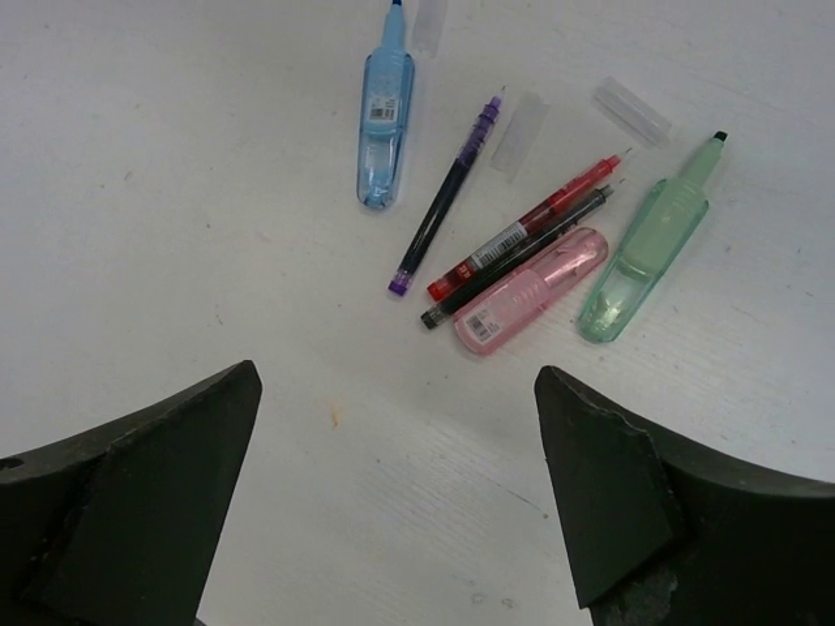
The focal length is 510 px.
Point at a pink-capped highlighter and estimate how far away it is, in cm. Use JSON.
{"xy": [535, 286], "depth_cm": 25.1}
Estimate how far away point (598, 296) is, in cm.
24.8
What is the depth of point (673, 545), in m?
0.07
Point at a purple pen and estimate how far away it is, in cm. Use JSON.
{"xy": [441, 202], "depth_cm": 26.9}
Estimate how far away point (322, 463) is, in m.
0.28
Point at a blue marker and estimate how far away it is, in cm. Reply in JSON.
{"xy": [389, 68], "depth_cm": 27.1}
